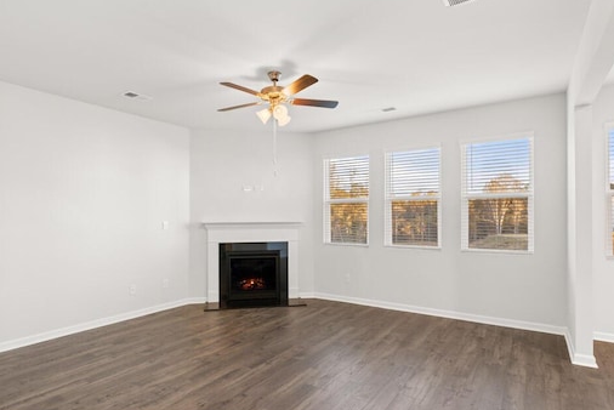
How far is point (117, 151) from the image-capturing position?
488 centimetres

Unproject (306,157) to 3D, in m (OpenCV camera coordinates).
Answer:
(-0.02, -0.78, 6.31)

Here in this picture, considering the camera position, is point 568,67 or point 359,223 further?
point 359,223

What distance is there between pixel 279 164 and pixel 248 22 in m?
3.57

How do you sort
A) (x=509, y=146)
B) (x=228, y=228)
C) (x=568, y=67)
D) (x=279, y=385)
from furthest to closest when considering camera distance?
(x=228, y=228) > (x=509, y=146) > (x=568, y=67) > (x=279, y=385)

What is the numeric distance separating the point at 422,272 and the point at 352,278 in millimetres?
1101

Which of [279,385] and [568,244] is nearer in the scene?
[279,385]

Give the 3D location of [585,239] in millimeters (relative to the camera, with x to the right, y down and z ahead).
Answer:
(2453, 311, 3466)

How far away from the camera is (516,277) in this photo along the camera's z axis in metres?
4.63

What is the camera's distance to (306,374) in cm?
321

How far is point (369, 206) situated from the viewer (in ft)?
19.1

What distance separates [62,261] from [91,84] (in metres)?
2.00

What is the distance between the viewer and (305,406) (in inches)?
105

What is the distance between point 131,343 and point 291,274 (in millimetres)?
2697

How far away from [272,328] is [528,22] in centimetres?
382

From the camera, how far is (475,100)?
183 inches

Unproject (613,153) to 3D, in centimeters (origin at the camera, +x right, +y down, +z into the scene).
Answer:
(322, -54, 418)

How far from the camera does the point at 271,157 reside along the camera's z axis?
617 centimetres

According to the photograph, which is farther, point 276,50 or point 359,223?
point 359,223

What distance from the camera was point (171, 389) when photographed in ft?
9.47

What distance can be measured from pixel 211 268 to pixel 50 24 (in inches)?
152

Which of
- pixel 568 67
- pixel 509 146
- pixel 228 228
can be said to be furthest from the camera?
pixel 228 228

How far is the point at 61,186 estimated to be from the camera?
425 centimetres
